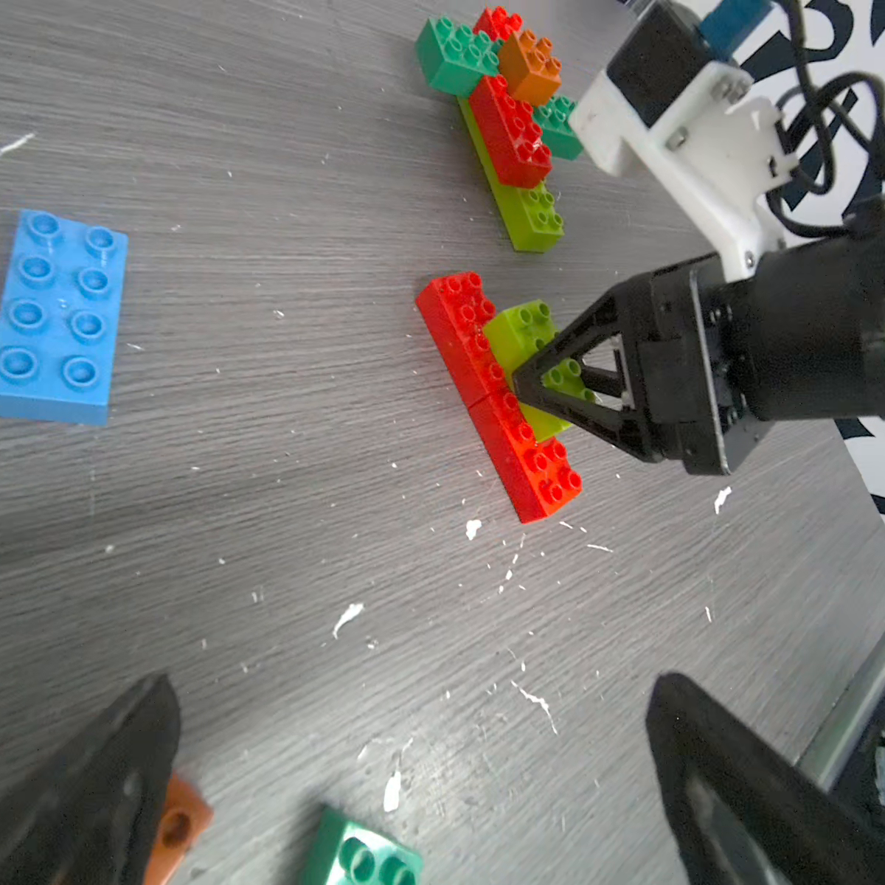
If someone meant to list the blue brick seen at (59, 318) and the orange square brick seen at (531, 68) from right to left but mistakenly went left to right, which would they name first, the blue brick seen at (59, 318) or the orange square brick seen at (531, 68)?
The blue brick

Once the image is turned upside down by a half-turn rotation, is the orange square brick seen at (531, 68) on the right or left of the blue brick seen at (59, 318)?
Left

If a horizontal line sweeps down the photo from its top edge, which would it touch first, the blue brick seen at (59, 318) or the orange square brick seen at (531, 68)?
The orange square brick

